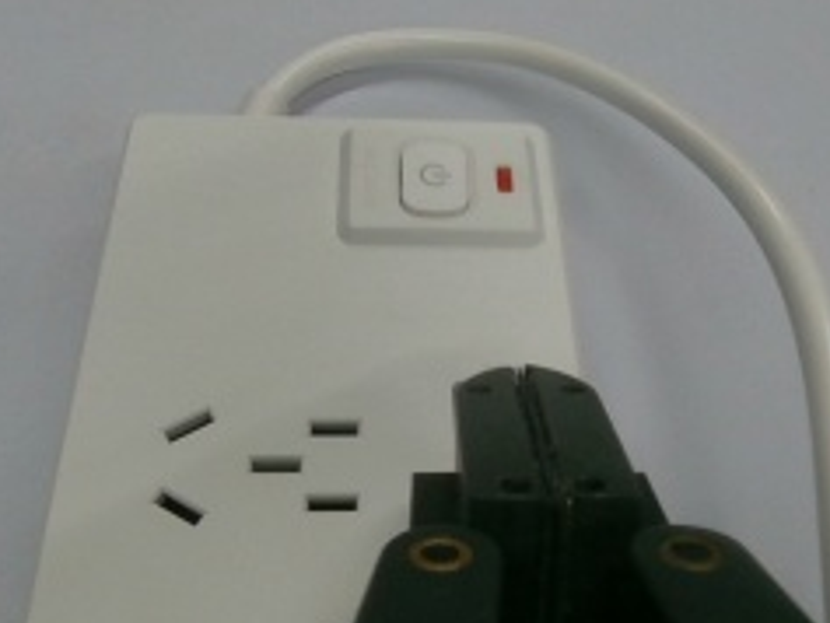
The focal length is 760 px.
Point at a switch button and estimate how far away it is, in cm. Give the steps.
Location: (432, 159)
Opposite edges: (400, 178), (471, 178)
Size in pixels = 471 − 400 = 71 px
True size ≈ 1.4 cm
Distance from the camera = focal length × true size / size in pixels = 760 × 1.4 / 71 = 15.0 cm
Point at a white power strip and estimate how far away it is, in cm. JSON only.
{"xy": [334, 271], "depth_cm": 13.8}
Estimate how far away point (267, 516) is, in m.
0.117
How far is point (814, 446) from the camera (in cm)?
11.8
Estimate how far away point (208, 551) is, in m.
0.114
